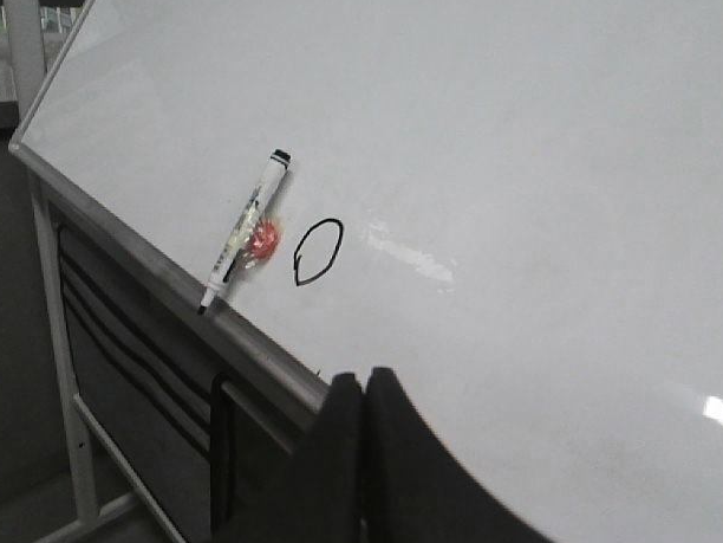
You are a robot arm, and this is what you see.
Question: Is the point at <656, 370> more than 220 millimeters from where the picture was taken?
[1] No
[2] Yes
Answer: [2] Yes

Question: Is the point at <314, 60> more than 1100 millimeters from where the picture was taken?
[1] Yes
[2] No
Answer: [2] No

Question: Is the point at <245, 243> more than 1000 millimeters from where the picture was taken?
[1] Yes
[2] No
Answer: [2] No

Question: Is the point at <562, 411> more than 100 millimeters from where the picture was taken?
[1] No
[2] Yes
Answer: [2] Yes

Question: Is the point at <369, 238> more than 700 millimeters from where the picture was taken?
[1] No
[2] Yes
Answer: [1] No

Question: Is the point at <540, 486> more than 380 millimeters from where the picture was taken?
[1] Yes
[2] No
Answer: [2] No

